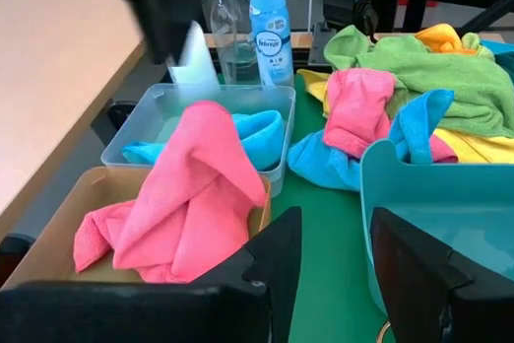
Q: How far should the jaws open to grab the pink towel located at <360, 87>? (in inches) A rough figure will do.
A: 3 inches.
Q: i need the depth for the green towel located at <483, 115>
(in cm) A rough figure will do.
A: 45 centimetres.
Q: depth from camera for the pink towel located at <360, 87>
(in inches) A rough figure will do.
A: 18 inches.
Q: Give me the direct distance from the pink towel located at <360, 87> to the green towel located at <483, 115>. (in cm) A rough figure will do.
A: 18 centimetres.
